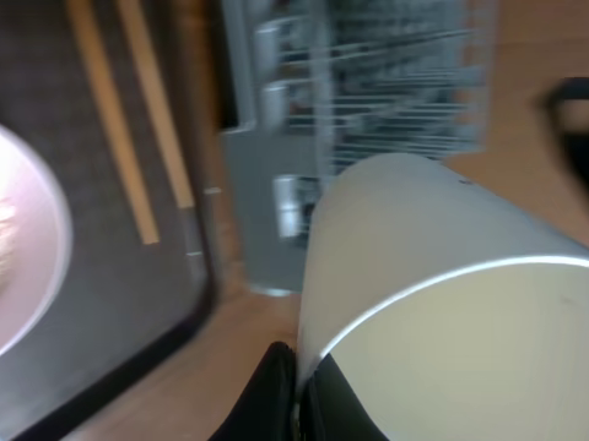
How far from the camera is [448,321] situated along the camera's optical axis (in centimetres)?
12.5

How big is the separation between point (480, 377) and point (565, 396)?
21 mm

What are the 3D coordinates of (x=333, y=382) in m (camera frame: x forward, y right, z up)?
(0.071, 0.007, -0.029)

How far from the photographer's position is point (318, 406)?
64 millimetres

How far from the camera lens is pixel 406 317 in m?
0.131

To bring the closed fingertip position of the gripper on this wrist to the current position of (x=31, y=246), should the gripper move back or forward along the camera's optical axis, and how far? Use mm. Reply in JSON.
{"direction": "forward", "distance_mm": 105}

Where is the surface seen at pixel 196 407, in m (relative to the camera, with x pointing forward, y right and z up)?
(0.363, -0.090, -0.172)

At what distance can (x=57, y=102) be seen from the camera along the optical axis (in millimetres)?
228

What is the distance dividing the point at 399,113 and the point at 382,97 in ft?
0.158

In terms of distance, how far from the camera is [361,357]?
12.4 centimetres

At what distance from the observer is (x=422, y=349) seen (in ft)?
0.408

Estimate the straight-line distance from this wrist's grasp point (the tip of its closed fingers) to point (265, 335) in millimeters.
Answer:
353

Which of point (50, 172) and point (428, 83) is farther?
point (428, 83)

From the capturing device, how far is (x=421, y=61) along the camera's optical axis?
2.005 feet

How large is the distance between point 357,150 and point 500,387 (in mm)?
405

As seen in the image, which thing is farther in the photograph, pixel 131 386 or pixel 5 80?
pixel 131 386

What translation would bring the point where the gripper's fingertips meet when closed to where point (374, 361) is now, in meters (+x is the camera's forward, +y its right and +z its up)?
(0.028, 0.026, -0.010)

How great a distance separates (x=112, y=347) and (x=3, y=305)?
103 millimetres

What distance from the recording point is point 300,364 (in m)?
0.078

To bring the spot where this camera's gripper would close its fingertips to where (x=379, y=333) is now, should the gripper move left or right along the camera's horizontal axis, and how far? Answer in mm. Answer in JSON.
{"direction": "right", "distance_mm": 29}

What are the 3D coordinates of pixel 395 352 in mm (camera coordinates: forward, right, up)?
(125, 32, -42)

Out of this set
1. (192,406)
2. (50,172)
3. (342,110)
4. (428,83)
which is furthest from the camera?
(428,83)

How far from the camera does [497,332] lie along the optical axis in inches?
4.48

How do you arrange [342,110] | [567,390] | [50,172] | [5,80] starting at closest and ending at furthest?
[567,390] < [5,80] < [50,172] < [342,110]

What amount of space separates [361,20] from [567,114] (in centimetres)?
30.6

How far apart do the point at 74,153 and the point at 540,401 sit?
10.12 inches
